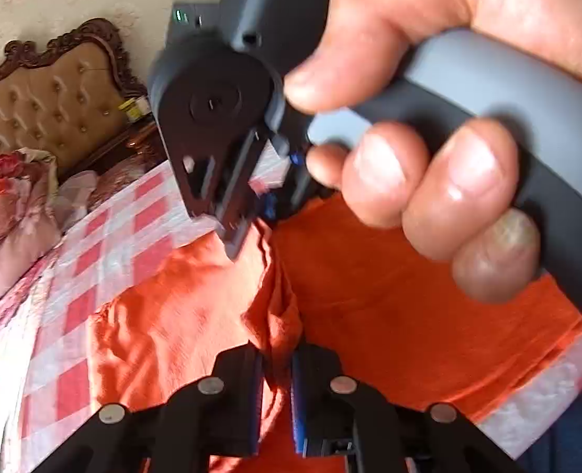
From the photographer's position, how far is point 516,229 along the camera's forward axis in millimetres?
51

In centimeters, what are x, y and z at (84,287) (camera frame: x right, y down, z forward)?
(-25.5, 6.1, 33.8)

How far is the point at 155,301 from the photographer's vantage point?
0.752 ft

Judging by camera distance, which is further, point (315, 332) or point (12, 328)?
point (12, 328)

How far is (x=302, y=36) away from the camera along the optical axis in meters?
0.078

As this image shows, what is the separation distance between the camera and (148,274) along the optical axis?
301 millimetres

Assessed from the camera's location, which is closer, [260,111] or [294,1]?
[294,1]

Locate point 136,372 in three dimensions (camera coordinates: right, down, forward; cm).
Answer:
(-10.4, 9.1, 18.6)

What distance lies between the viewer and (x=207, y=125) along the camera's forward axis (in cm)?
10.7

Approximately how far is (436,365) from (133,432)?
138 millimetres

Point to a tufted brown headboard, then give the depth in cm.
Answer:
(20, 108), 97.6 cm

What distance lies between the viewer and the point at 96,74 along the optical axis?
3.545 feet

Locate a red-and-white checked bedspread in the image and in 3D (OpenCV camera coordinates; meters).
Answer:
(113, 234), at (-0.251, -0.004, 0.410)

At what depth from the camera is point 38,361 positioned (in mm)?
268

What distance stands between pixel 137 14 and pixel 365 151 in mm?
1574

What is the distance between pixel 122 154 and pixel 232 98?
1.410 metres

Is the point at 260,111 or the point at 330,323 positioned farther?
the point at 330,323

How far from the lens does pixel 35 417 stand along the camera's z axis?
8.16 inches

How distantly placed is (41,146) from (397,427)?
162.2cm
